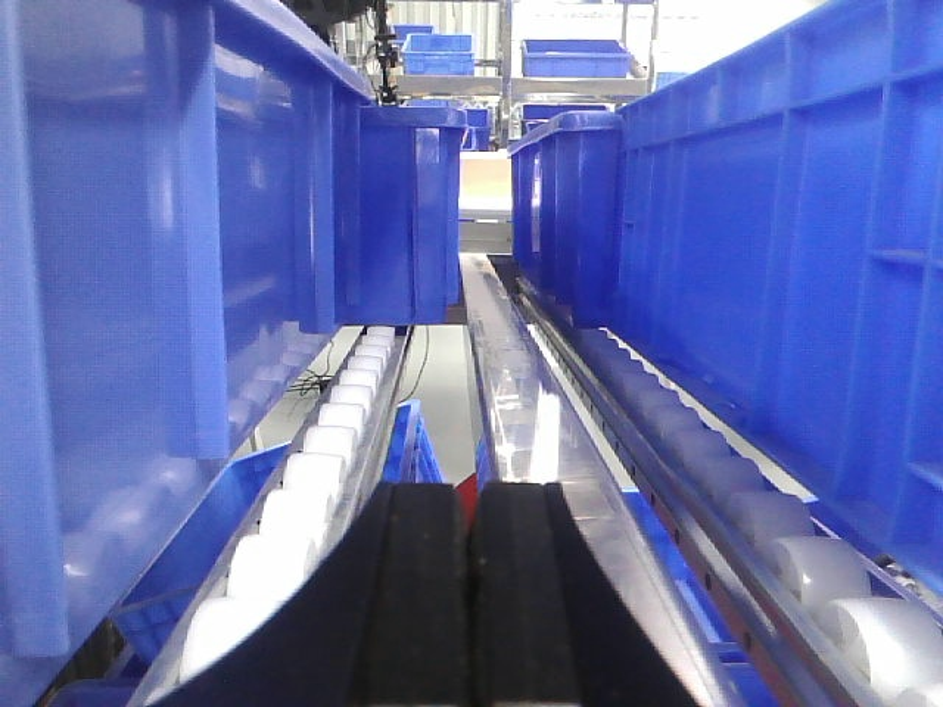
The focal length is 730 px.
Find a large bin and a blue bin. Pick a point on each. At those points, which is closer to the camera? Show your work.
Large bin: pixel (784, 258), depth ≈ 29.3 cm
Blue bin: pixel (568, 162), depth ≈ 59.5 cm
Depths: 29.3 < 59.5
Closer: large bin
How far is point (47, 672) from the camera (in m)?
0.185
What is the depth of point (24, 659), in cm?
17.6
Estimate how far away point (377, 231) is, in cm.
57.1
